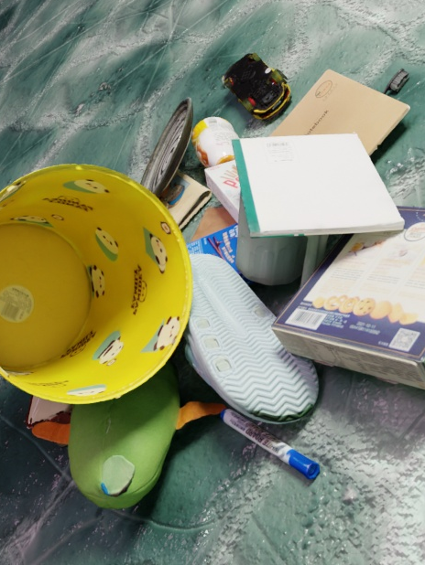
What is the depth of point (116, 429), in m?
0.879
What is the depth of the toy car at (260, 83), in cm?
121.1
